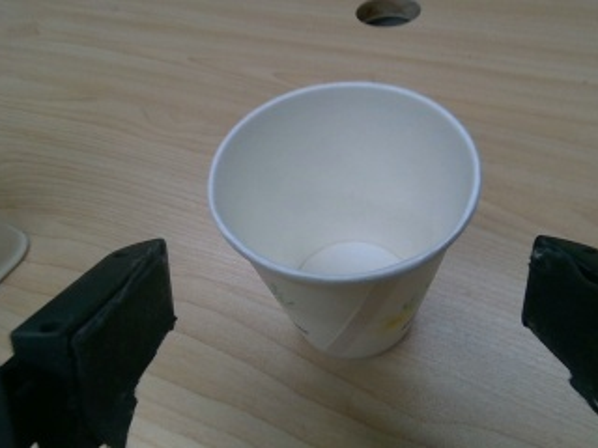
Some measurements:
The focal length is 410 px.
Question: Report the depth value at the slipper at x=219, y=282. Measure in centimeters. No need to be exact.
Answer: Can't see any slipper

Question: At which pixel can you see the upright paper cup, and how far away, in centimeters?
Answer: x=346, y=217, 17 cm

